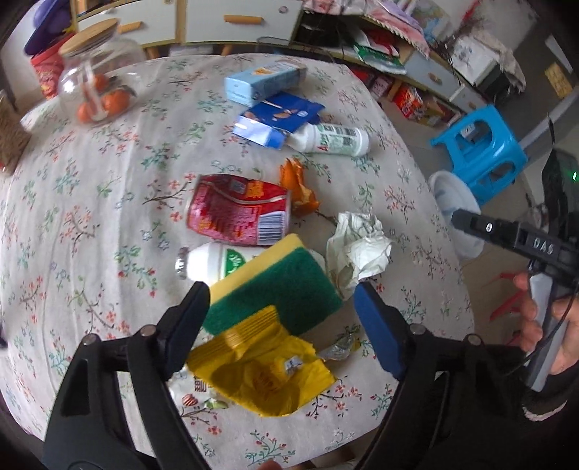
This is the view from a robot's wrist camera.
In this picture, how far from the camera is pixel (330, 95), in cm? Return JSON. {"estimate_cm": 31.6}
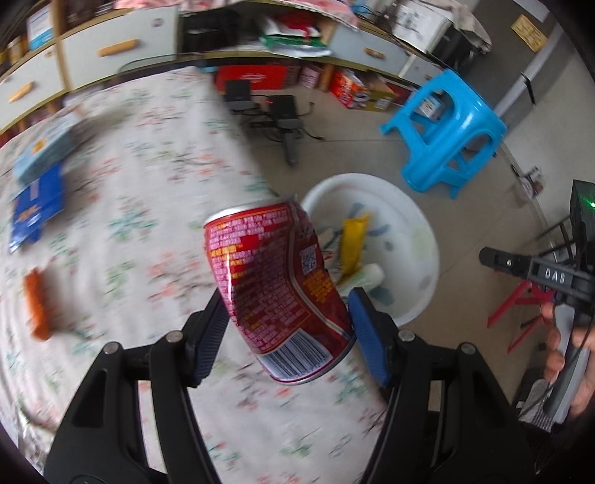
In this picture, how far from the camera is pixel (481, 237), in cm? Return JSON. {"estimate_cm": 84.5}
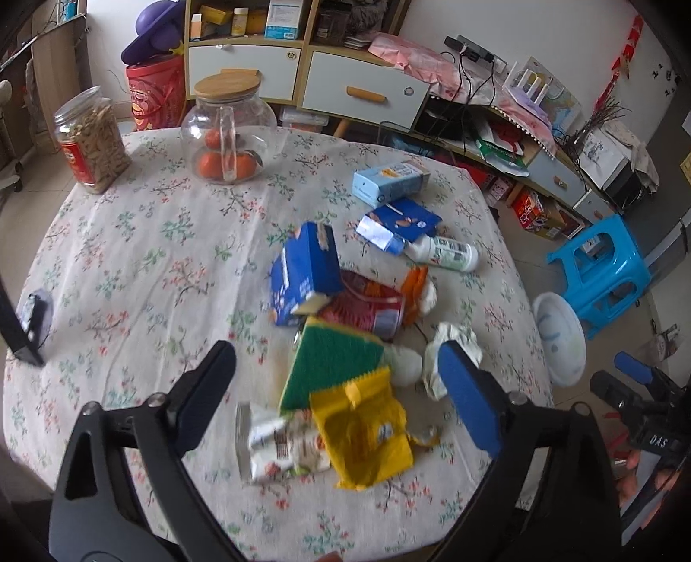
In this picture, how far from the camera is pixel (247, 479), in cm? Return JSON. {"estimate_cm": 15.9}
